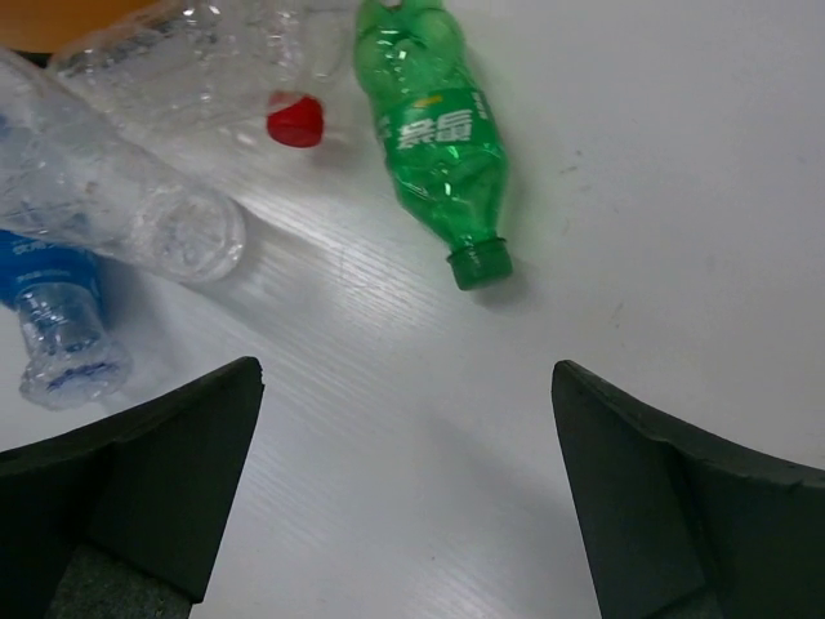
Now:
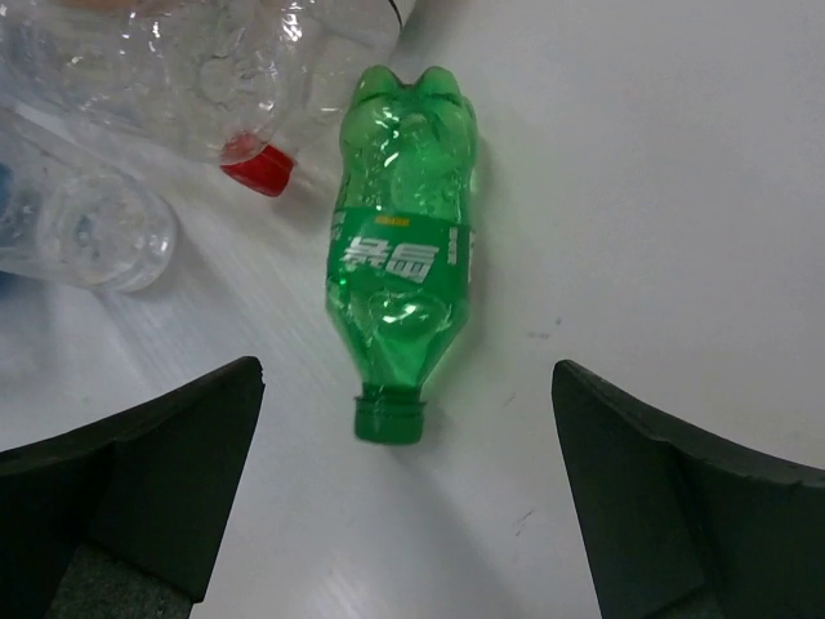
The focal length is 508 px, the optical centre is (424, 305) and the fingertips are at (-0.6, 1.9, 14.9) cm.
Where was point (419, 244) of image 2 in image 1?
[454, 111]
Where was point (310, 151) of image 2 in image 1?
[330, 103]
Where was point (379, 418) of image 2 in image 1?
[476, 257]
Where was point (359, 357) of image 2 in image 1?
[439, 223]
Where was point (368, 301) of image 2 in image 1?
[431, 174]
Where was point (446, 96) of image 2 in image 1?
[428, 8]
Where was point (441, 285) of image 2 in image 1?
[483, 136]
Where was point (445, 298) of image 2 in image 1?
[490, 146]
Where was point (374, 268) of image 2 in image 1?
[427, 143]
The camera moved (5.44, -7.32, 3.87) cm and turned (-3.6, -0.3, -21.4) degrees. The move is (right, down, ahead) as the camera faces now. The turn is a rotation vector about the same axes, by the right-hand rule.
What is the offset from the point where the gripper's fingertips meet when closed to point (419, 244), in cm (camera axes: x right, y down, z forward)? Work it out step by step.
In image 1: (454, 111)
Lens distortion: small
Without the rotation = (454, 111) rotated by (3.6, 0.3, 21.4) degrees = (534, 100)
Disparity in y = 100 - 244 = -144 px
Pixels from centre = 100 - 305 = -205 px
Depth = (focal length * move down - pixels from centre * move ahead) / disparity = (508 * (-7.32) - (-205) * 3.87) / (-144) = (-3718.56 - (-793.35)) / (-144) = -2925.21 / (-144) = 20.3 cm
Right of the camera = (x - centre x) * depth / focal length = (419 - 424) * 20.3 / 508 = -0.2 cm
Down from the camera = (y - centre y) * depth / focal length = (244 - 305) * 20.3 / 508 = -2.4 cm
From the fingertips = (right, down, depth) - fingertips = (-0.2, -2.4, 20.3) - (-0.6, 1.9, 14.9) = (0.4, -4.3, 5.4) cm
Would the fingertips close on that exact spot? no
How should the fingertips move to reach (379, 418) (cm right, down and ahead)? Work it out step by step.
In image 1: (476, 257)
Lens distortion: small
Without the rotation = (476, 257) rotated by (3.6, 0.3, 21.4) degrees = (499, 248)
Disparity in y = 248 - 418 = -170 px
Pixels from centre = 248 - 305 = -57 px
Depth = (focal length * move down - pixels from centre * move ahead) / disparity = (508 * (-7.32) - (-57) * 3.87) / (-170) = (-3718.56 - (-220.59)) / (-170) = -3497.97 / (-170) = 20.6 cm
Right of the camera = (x - centre x) * depth / focal length = (379 - 424) * 20.6 / 508 = -1.8 cm
Down from the camera = (y - centre y) * depth / focal length = (418 - 305) * 20.6 / 508 = 4.6 cm
From the fingertips = (right, down, depth) - fingertips = (-1.8, 4.6, 20.6) - (-0.6, 1.9, 14.9) = (-1.2, 2.7, 5.7) cm
Would the fingertips close on that exact spot? no
